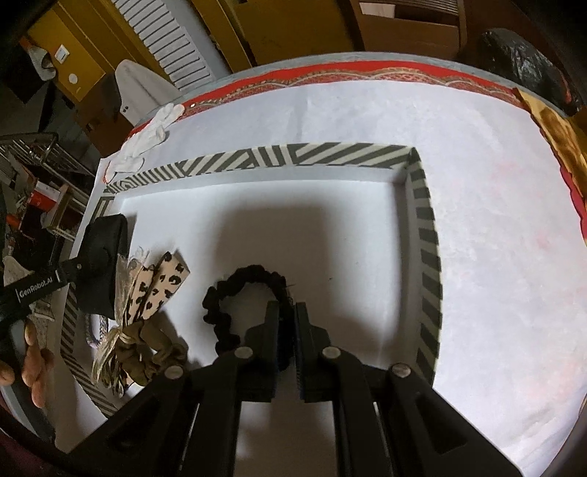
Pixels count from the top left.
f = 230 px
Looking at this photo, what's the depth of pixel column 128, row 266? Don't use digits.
Fourteen centimetres

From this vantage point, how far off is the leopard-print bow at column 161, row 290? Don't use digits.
Fifteen centimetres

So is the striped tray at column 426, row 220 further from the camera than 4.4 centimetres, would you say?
Yes

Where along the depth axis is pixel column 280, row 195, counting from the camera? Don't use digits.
Sixteen centimetres

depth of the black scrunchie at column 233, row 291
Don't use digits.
Fourteen centimetres

